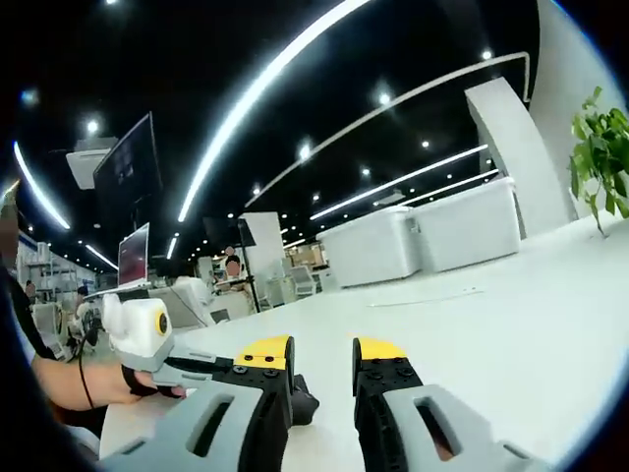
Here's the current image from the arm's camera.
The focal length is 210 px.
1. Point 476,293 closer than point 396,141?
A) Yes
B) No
A
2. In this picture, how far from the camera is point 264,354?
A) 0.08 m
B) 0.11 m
A
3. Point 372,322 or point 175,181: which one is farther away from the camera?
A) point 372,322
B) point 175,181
B
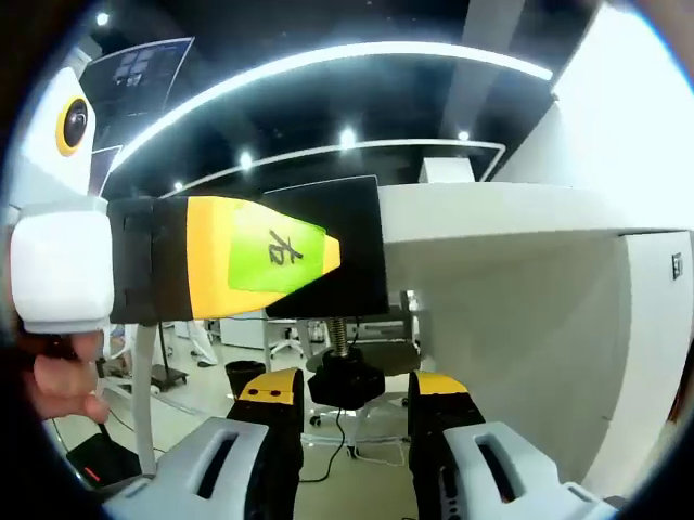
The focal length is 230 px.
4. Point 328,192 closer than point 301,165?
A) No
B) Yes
B
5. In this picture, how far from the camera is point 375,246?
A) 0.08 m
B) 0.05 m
A
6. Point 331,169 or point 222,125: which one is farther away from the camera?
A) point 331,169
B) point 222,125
A
